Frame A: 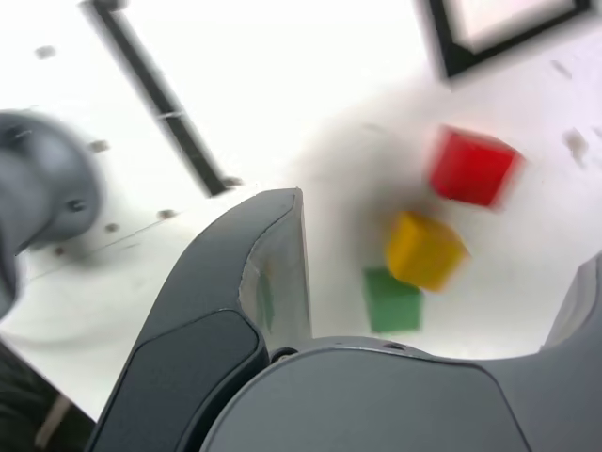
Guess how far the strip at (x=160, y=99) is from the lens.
0.26 m
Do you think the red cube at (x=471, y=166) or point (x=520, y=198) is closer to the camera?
The red cube at (x=471, y=166)
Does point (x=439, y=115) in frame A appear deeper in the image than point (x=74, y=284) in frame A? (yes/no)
No
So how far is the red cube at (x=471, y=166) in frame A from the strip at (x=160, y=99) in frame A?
0.21 m
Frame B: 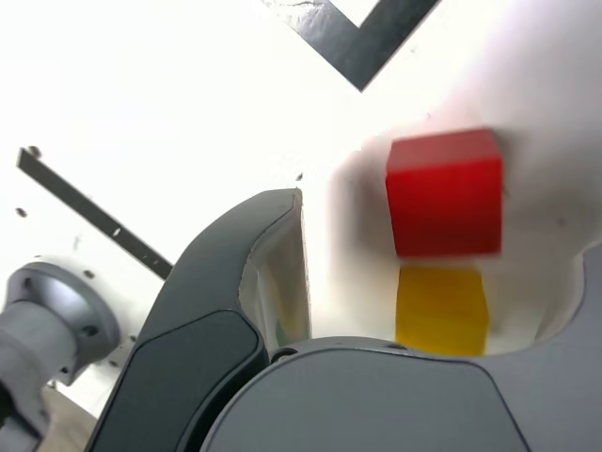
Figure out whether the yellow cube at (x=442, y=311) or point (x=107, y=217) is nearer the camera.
The yellow cube at (x=442, y=311)
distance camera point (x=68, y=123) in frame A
0.27 m
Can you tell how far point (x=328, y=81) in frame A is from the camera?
0.25 m
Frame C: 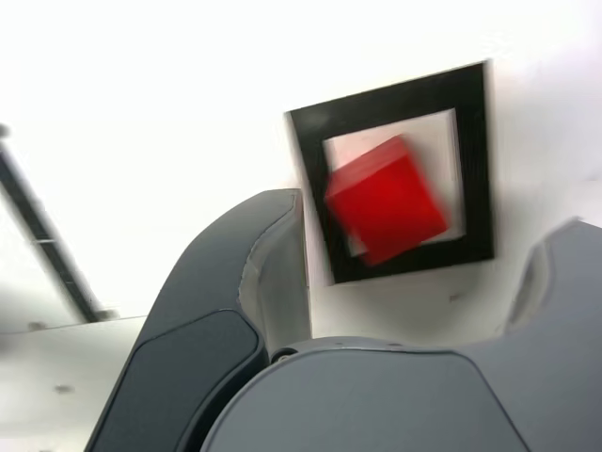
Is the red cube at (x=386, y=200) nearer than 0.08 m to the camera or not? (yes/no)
No
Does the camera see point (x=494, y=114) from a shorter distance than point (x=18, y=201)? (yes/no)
Yes
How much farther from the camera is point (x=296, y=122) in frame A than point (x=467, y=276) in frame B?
0.08 m
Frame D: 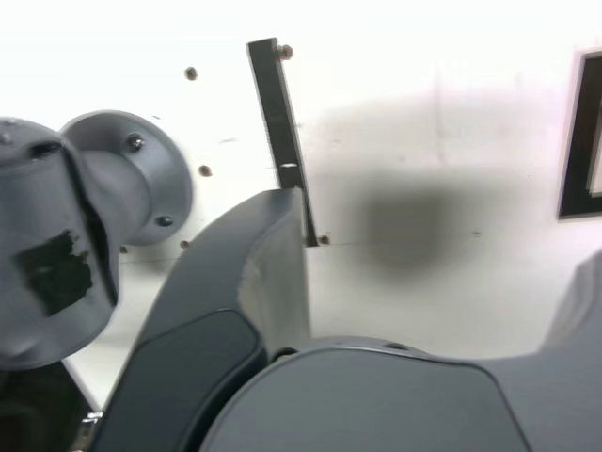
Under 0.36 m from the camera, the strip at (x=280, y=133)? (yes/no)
Yes
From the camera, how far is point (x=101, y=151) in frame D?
0.25 m
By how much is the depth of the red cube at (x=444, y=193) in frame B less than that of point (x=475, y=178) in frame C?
0.06 m
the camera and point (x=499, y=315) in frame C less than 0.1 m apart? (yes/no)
No
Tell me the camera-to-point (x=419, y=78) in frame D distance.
0.22 m
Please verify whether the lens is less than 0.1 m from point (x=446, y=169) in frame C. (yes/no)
No
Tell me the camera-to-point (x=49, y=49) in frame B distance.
0.20 m
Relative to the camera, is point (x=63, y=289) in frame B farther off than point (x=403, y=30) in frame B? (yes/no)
Yes
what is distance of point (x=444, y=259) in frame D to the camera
0.28 m
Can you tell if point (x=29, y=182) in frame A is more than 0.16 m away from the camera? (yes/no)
Yes
